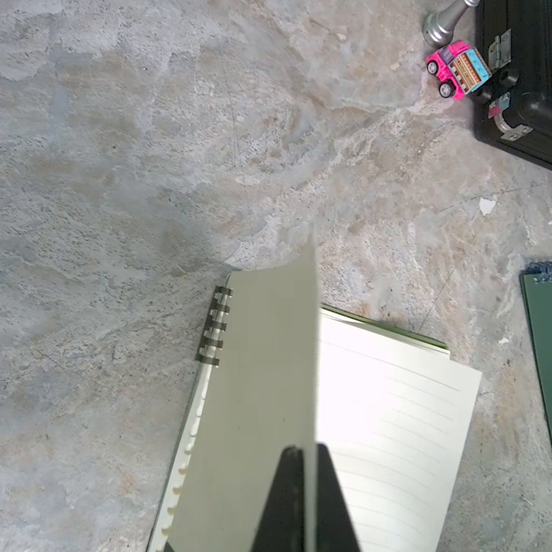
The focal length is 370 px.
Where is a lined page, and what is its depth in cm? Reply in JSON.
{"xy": [398, 396], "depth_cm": 27.4}
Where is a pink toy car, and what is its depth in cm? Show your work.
Pixel: (457, 65)
Opposite edges: (443, 47), (470, 92)
Apparent size = √((470 − 443)² + (92 − 47)²) = 52 px
Actual size ≈ 4.4 cm
Distance = focal length × actual size ÷ apparent size = 370 × 4.4 ÷ 52 = 31.3 cm
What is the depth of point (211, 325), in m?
0.236
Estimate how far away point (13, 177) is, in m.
0.218
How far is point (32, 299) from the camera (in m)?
0.209
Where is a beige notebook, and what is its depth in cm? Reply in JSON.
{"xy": [350, 394], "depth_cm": 26.1}
